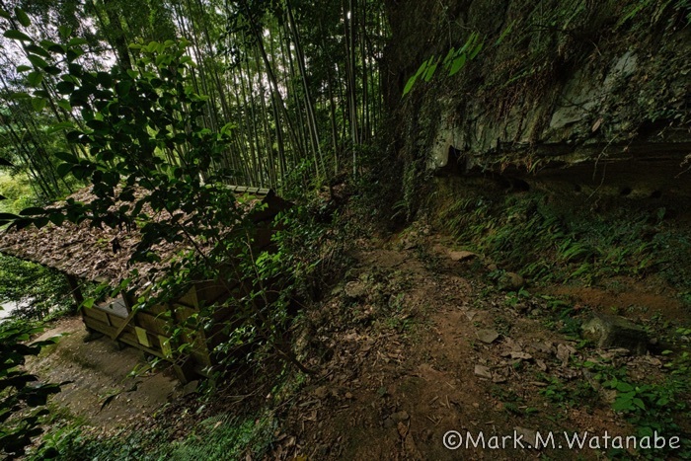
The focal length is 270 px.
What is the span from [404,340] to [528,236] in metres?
2.19

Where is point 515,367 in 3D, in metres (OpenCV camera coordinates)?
(1.37, 1.10, 2.13)

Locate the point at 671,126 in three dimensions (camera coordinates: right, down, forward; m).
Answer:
(2.52, -0.80, 2.05)

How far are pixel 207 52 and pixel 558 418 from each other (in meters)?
9.46

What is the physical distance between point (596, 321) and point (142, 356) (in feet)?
27.3

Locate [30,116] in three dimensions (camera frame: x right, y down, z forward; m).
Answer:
(-10.59, -3.81, 8.91)

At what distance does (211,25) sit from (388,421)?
898cm

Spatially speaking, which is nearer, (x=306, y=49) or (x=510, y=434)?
(x=510, y=434)

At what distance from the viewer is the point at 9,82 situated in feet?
25.8

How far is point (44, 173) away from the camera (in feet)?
33.3

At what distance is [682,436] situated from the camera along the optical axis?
143cm

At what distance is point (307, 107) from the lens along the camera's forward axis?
16.9 ft

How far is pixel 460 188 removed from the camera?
14.9 feet

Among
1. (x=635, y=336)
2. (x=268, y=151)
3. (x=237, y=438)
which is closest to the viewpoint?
(x=635, y=336)

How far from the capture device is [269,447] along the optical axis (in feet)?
7.00

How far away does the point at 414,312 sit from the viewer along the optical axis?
3002 millimetres

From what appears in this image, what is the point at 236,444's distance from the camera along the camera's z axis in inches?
94.7

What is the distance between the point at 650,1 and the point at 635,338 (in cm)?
273

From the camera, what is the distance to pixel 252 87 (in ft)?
25.1

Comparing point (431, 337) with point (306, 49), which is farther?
point (306, 49)

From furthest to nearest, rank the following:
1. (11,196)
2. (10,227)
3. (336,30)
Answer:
(11,196) > (336,30) > (10,227)

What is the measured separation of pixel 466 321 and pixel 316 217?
384 centimetres

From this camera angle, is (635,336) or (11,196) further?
(11,196)
